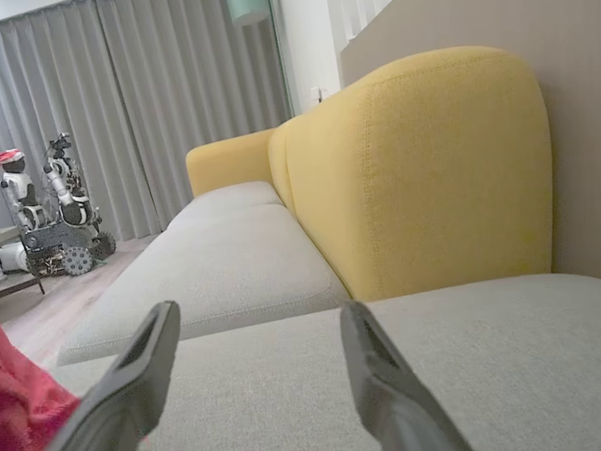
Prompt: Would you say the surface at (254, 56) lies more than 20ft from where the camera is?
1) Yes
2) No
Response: 2

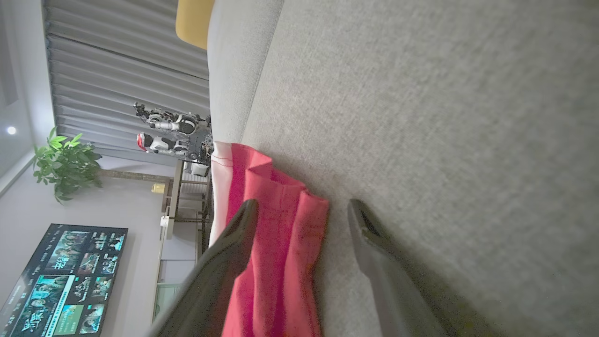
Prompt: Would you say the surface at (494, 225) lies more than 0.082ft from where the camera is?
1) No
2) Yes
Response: 2

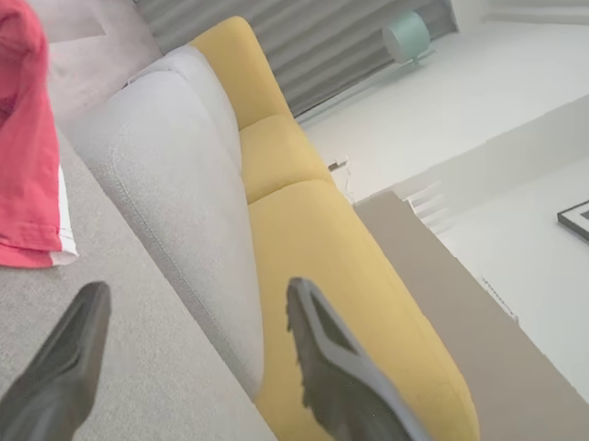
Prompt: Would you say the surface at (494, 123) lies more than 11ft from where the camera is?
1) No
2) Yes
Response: 1

